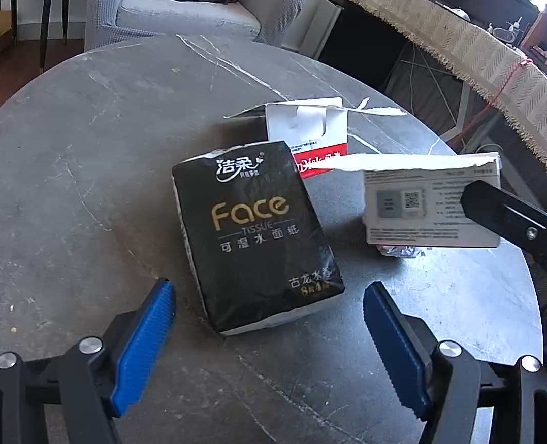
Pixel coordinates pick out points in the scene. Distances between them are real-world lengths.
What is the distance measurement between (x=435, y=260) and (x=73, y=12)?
171.3 cm

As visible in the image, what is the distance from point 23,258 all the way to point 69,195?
0.042 metres

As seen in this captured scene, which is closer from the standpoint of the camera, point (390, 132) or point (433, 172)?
point (433, 172)

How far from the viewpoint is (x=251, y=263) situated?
112 millimetres

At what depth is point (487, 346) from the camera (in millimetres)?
165

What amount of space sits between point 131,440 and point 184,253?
0.085 metres

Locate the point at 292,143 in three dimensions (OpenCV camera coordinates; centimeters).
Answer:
(1.2, -4.8, 18.7)

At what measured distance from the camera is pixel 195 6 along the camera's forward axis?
822 millimetres

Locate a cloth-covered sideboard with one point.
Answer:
[524,69]

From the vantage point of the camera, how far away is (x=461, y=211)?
5.05 inches

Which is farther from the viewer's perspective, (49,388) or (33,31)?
(33,31)

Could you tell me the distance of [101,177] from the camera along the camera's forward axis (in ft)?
0.477

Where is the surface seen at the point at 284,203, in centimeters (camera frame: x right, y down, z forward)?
(0.4, -0.7, 12.4)

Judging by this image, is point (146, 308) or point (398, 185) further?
point (398, 185)

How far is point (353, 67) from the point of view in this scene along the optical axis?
56.75 inches

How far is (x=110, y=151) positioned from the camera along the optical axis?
0.158m

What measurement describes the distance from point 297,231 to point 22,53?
165.4 cm

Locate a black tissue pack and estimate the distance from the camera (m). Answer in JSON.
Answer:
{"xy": [255, 232], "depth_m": 0.117}

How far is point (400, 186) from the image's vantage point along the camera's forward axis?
0.483 feet
